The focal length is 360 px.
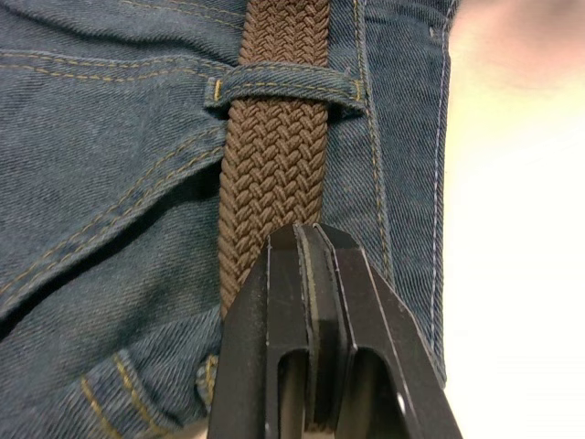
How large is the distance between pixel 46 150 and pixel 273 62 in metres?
0.08

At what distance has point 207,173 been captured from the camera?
0.10m

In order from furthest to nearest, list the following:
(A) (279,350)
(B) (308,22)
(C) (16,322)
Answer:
(B) (308,22), (C) (16,322), (A) (279,350)

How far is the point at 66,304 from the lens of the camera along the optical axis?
0.298 ft

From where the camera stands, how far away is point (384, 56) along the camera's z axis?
133mm

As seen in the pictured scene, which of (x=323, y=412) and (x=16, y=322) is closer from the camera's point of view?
(x=323, y=412)

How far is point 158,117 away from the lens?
11.8 centimetres

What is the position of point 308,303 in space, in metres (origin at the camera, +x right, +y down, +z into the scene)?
(0.003, 0.015, 0.063)

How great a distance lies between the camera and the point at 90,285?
0.09m

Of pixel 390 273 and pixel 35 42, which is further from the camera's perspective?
pixel 35 42

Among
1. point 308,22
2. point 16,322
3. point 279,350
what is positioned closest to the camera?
point 279,350

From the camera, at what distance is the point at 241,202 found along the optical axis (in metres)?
0.10

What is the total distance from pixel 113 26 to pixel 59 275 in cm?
9.8

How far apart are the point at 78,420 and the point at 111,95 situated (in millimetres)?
104

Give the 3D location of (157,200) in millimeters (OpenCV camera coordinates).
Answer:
(-37, -5, 100)

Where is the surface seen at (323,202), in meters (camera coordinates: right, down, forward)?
(0.010, -0.005, 0.108)

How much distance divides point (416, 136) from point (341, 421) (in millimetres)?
93

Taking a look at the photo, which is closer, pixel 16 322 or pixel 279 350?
pixel 279 350

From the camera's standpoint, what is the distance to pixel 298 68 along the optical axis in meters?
0.11

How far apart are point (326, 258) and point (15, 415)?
0.08m

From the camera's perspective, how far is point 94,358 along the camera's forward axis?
0.274ft

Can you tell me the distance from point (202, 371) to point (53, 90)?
114mm

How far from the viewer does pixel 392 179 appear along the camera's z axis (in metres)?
0.11
